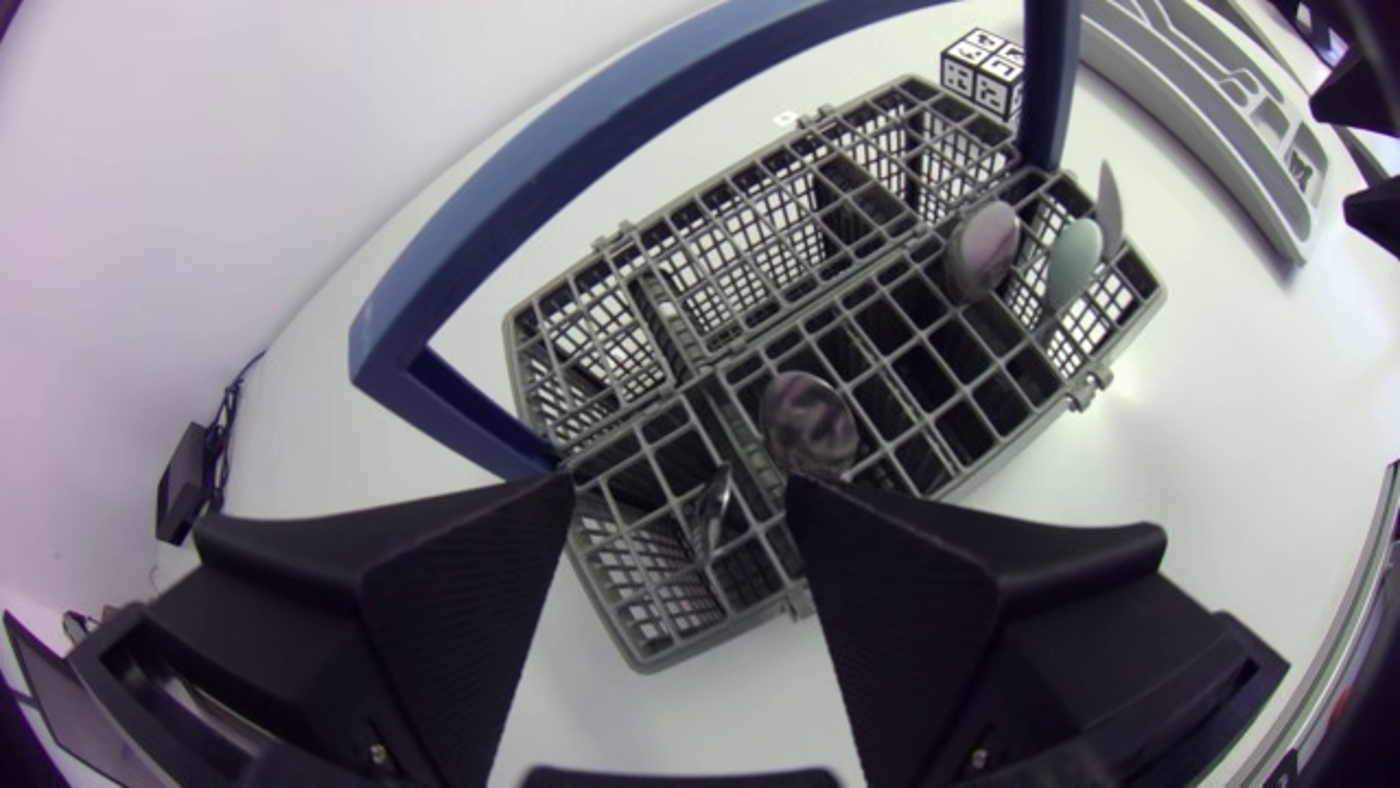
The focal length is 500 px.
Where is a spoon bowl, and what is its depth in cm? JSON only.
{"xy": [808, 416], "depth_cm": 12.2}
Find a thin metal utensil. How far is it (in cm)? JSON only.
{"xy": [716, 519], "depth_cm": 13.3}
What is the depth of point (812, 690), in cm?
19.7
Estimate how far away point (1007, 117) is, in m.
0.260
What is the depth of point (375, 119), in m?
0.433
